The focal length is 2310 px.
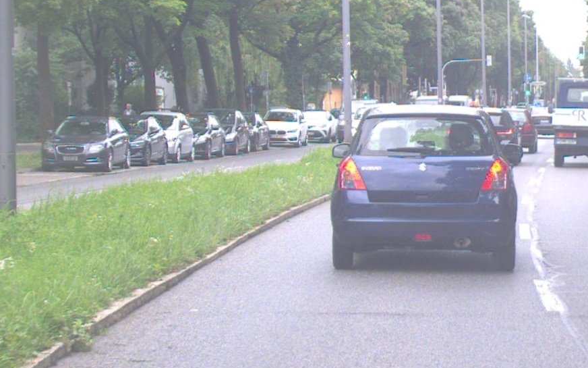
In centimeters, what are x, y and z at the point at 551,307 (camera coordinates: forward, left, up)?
(1658, -185, -88)

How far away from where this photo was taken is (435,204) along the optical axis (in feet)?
64.8

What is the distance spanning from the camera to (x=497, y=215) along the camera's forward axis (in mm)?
19760

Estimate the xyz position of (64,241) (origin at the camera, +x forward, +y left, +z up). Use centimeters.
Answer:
(1792, 176, -44)

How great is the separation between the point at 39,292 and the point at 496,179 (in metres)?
7.24

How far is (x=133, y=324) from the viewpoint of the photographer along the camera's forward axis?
1506 cm

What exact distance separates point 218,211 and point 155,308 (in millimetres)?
7303

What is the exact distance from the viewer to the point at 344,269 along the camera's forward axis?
20017mm

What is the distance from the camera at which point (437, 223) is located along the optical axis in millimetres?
19667

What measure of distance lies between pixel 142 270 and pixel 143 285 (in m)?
0.19

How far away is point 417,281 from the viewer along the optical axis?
19.4m

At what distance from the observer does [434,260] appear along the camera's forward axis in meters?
20.7

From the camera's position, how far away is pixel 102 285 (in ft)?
50.3

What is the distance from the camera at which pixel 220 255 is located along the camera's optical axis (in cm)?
2090

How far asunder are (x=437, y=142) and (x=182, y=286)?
2932 mm

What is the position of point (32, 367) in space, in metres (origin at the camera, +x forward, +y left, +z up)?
(12.28, 1.38, -0.96)
